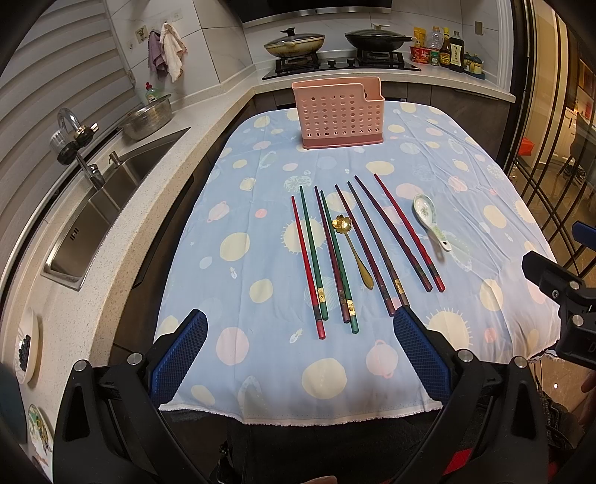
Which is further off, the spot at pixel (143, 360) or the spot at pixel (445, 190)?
spot at pixel (445, 190)
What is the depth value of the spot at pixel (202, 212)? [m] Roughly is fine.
0.40
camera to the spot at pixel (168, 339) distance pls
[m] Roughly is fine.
0.08
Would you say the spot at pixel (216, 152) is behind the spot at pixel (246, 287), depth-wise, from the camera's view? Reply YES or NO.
YES.
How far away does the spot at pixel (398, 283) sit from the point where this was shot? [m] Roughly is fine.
0.25
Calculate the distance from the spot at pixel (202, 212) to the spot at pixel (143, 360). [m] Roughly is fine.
0.38
